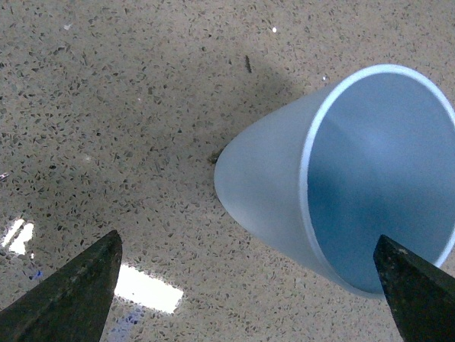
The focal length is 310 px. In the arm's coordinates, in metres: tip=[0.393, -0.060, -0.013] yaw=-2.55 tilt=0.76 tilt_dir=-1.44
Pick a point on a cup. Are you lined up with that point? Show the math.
Cup: pixel (280, 192)
Where the gripper would land if lowered vertically: (177, 237)
Gap right in the image ≈ 0.005 m
Gap up in the image ≈ 0.016 m
Image right, in the arm's axes = (cos(yaw), sin(yaw)) = (cos(-2.55), sin(-2.55)) = (-0.830, -0.558)
Image up, in the arm's axes = (-sin(yaw), cos(yaw)) = (0.558, -0.830)
Move = gap right · image right + gap up · image up = 0.005 · (-0.830, -0.558) + 0.016 · (0.558, -0.830) = (0.005, -0.016) m
Goal = tip + move = (0.393, -0.060) + (0.005, -0.016) = (0.398, -0.076) m
Length of the move = √(0.005² + (-0.016)²) = 0.017 m
Lined up (within 0.02 m)? 0.017 < 0.02, so yes
